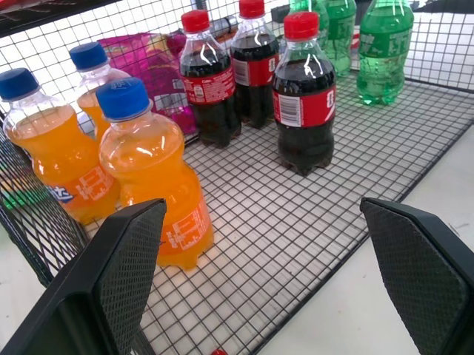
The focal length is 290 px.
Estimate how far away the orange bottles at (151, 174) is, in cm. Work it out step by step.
True span ≈ 4.8 cm
Edge pixels: (120, 186), (185, 163)
Span in the image = √((185 - 120)² + (186 - 163)²) = 69 px
Distance from the camera = focal length · true span / span in the image = 290 · 4.8 / 69 = 20.2 cm
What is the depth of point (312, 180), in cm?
31.6
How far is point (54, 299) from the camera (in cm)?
5.6
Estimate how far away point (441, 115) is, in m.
0.364
